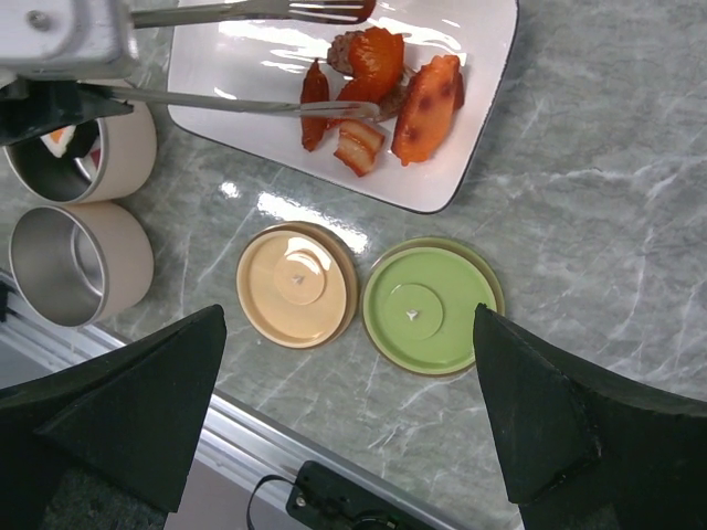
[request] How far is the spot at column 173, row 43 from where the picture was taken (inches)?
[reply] 13.3 inches or so.
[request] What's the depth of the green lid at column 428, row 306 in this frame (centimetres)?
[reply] Roughly 34.4 centimetres.
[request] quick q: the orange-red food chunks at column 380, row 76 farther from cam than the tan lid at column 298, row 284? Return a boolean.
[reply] False
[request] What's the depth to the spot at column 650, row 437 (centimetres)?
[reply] Somewhere near 5.7 centimetres.
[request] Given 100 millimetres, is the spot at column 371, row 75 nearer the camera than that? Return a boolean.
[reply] False
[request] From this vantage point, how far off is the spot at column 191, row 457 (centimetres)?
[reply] Maybe 12.2 centimetres.
